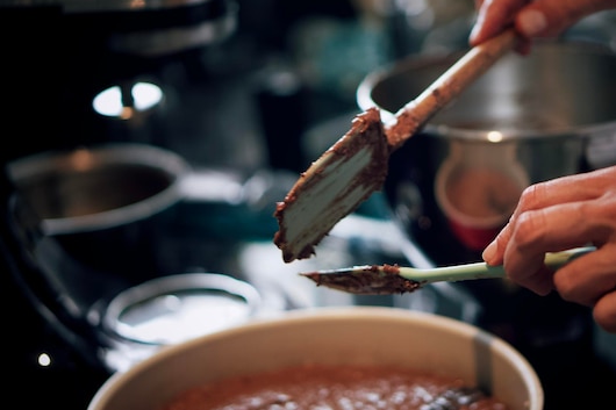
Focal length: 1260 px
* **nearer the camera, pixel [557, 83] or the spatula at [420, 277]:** spatula at [420, 277]
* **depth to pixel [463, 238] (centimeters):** 86.2
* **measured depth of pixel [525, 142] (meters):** 0.811
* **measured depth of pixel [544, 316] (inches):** 34.8
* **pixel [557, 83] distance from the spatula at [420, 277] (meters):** 0.343
